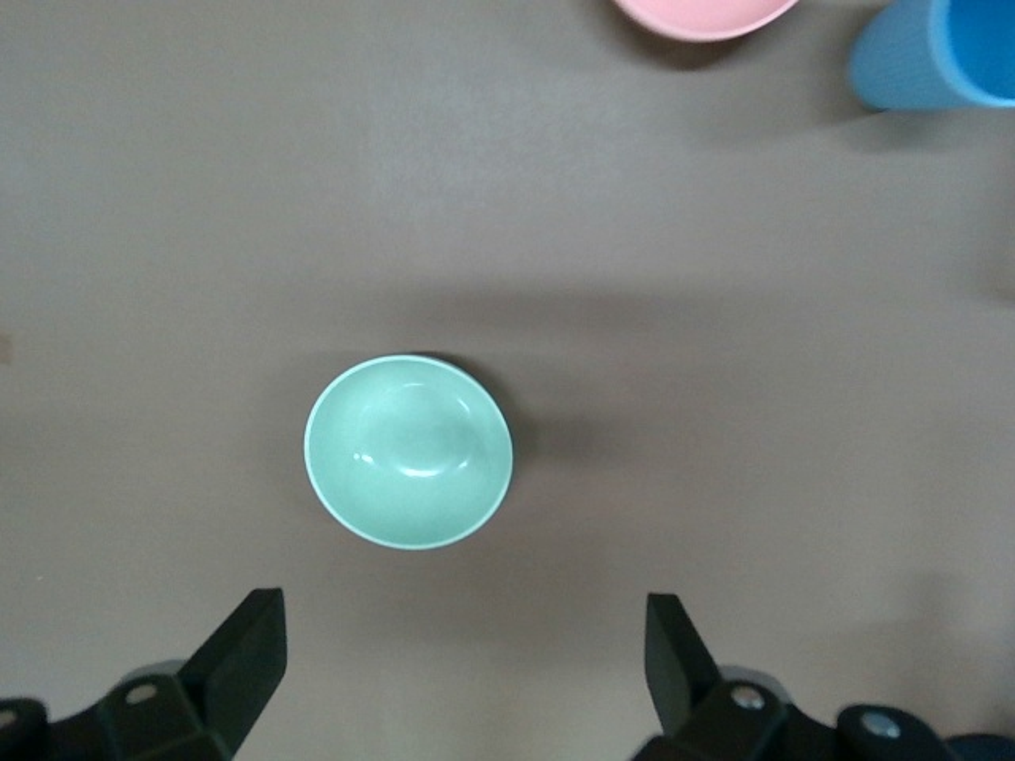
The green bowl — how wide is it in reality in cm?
Roughly 13.7 cm.
